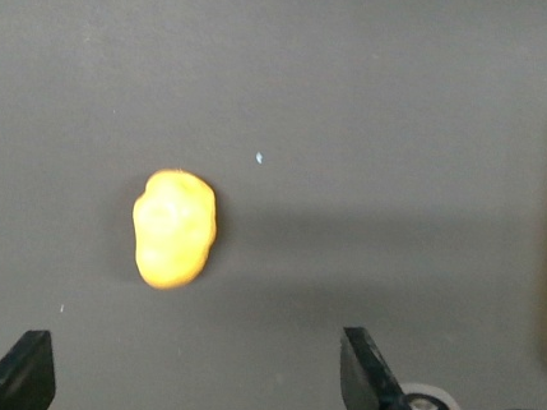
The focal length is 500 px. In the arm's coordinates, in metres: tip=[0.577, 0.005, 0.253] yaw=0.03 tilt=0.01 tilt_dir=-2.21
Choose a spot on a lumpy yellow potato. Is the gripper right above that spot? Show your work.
Lumpy yellow potato: at (172, 213)
Going straight down, the gripper lands at: (220, 216)
Offset right in the picture ≈ -0.035 m
Offset up in the picture ≈ 0.012 m
Picture right, in the arm's axes = (cos(yaw), sin(yaw)) = (cos(0.03), sin(0.03)) = (1.000, 0.030)
Picture up, in the arm's axes = (-sin(yaw), cos(yaw)) = (-0.030, 1.000)
Move = offset right × picture right + offset up × picture up = -0.035 × (1.000, 0.030) + 0.012 × (-0.030, 1.000) = (-0.035, 0.011) m
New position = tip + move = (0.577, 0.005) + (-0.035, 0.011) = (0.542, 0.016) m
Length of the move = √((-0.035)² + 0.011²) = 0.037 m
Lined up (within 0.02 m)? 0.037 ≥ 0.02, so no
